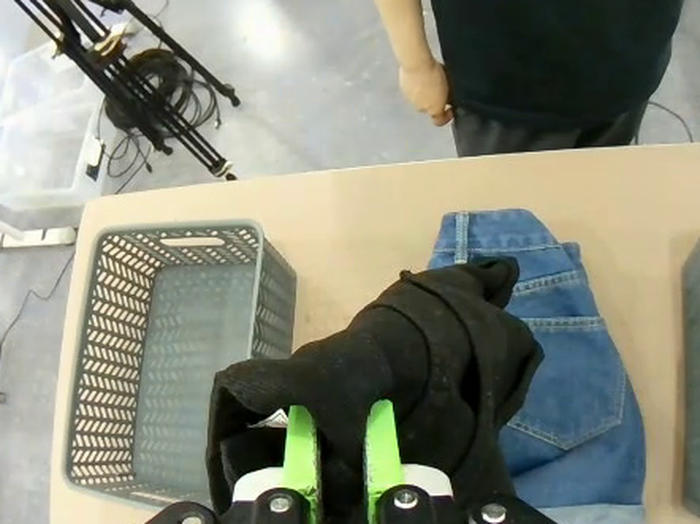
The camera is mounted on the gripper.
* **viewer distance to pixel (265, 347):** 0.57 m
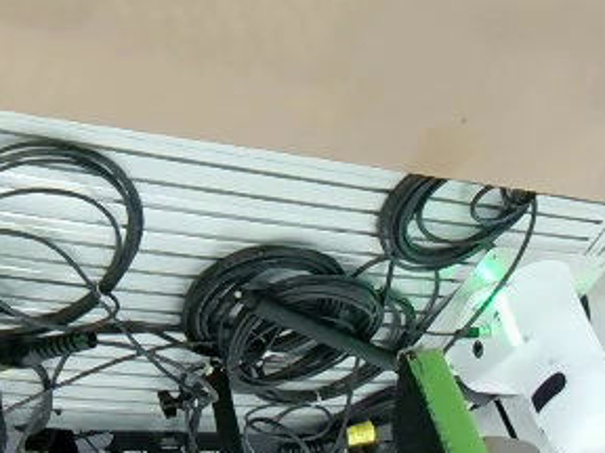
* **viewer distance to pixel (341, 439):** 1.07 m
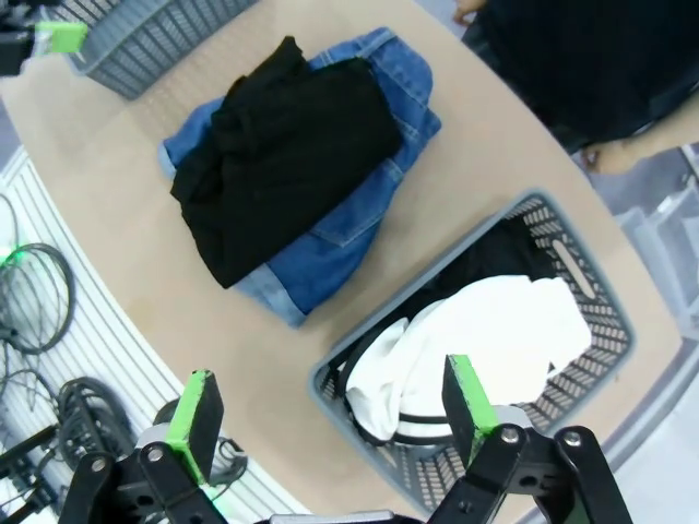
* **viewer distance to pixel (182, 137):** 0.45 m
